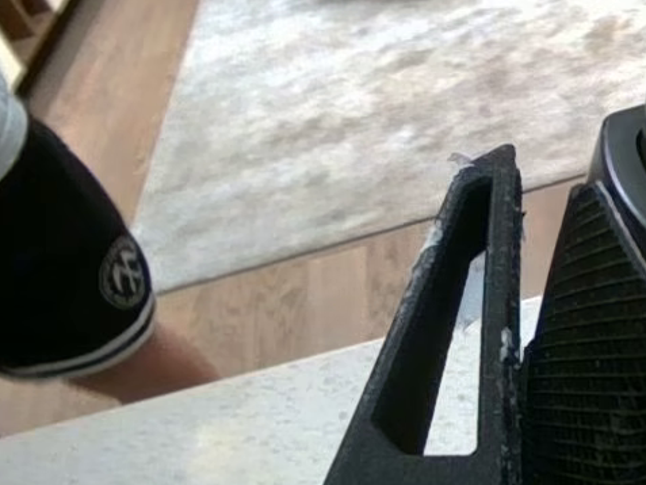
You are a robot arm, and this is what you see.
- Between the surface at (x=302, y=12) and the surface at (x=306, y=119), which is nearer the lens?
= surface at (x=306, y=119)
- The surface at (x=363, y=25) is how far from the camera? (in metres) Just the number.
= 2.60
- Between the surface at (x=207, y=300) and the surface at (x=140, y=136), what's the distance? (in metres) Just the number.
= 0.79
- Is the surface at (x=207, y=300) in excess of 1 metre from the lens? True or false?
= True.
